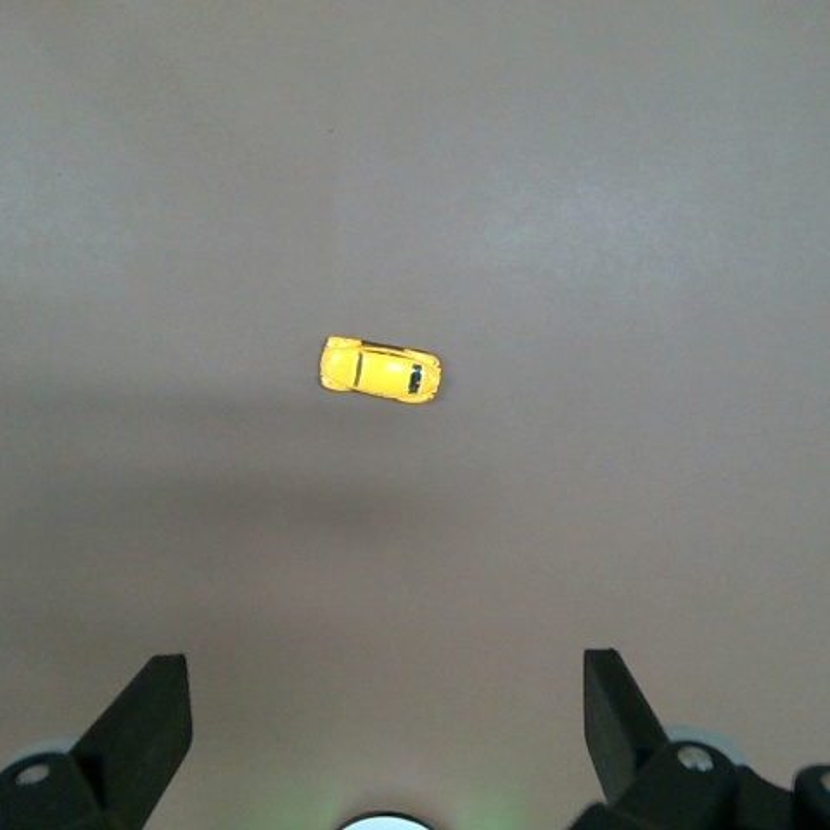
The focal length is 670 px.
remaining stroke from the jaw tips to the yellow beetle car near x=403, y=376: 418 millimeters.
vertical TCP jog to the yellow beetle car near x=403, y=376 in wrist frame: Up: 47 millimeters.
